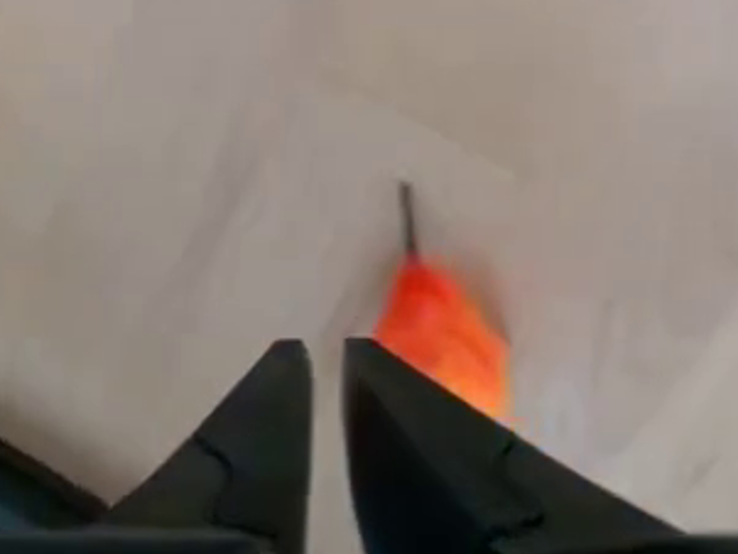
**Estimate the distance from the camera to the thin dark stem @ (408, 221). Report lengths in centimetres.**
16.9 cm

**What is the distance between the camera and pixel (145, 388) (centimetres)?**
19.1 cm

**Checking: how far is pixel (518, 25) from my camera right now (centimetres)?**
15.5 cm

**Does pixel (187, 52) lie farther from the camera than pixel (410, 400)? Return a boolean.**
true

**Kindly provide the distance between pixel (226, 209) and the thin dark stem @ (408, 221). Report lengths in centimetres.**
4.0 cm

**More than 30 cm between the camera and pixel (403, 197)? Return a boolean.**
false

